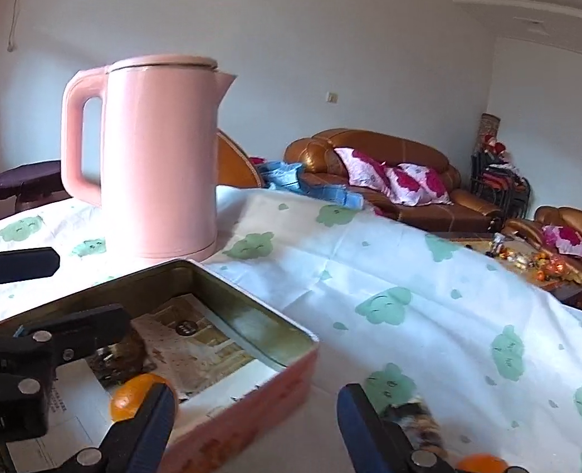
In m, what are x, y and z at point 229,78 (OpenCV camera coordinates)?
(-0.061, -0.174, 0.339)

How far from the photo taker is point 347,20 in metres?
2.585

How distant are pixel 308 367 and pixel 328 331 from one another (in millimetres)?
103

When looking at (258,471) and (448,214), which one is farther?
(448,214)

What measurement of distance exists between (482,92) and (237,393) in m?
4.821

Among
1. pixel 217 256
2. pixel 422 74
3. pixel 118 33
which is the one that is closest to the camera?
pixel 217 256

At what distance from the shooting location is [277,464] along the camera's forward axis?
16.1 cm

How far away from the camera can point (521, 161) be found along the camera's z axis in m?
3.508

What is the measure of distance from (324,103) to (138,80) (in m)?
2.741

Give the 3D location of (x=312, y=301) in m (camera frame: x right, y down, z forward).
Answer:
(0.022, 0.063, 0.333)

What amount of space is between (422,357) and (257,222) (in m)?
0.260

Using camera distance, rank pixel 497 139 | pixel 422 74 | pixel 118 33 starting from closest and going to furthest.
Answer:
pixel 118 33
pixel 422 74
pixel 497 139

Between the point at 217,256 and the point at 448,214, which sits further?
the point at 448,214

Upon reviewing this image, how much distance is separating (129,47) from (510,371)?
253.9 cm

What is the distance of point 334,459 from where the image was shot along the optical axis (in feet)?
0.553

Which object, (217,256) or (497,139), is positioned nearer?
(217,256)

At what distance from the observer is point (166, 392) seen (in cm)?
9.8

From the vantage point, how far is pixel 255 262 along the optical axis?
38.5 cm

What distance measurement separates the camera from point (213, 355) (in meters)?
0.236

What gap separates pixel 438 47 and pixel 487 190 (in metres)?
1.693

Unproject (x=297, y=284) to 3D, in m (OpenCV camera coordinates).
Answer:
(0.007, 0.051, 0.357)

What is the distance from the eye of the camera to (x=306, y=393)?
0.666 feet

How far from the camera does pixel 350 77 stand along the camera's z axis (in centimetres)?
281.7
